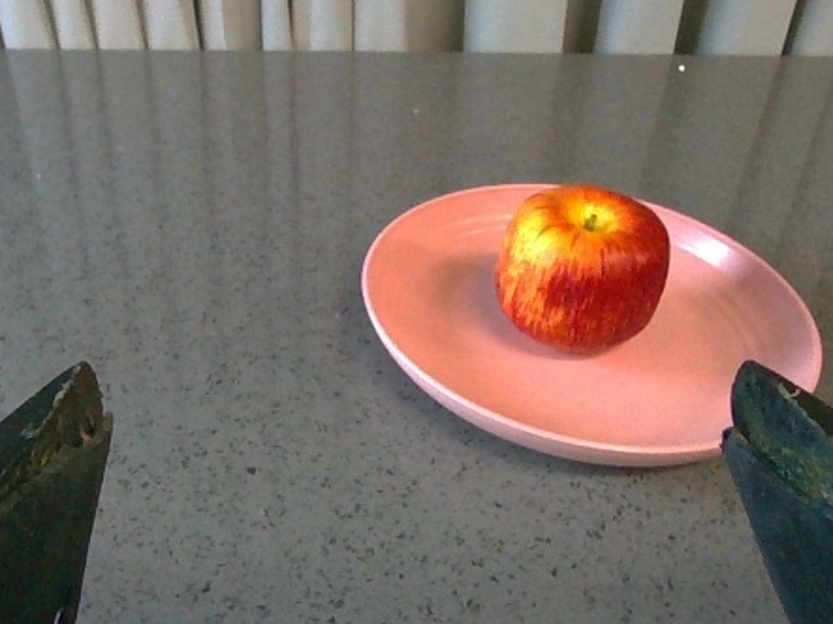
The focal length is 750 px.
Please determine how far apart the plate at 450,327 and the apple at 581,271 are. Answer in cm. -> Roughly 7.4 centimeters
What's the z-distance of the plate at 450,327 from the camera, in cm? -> Roughly 34.6 centimeters
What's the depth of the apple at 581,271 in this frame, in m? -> Roughly 0.294 meters
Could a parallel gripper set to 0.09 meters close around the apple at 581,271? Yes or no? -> Yes
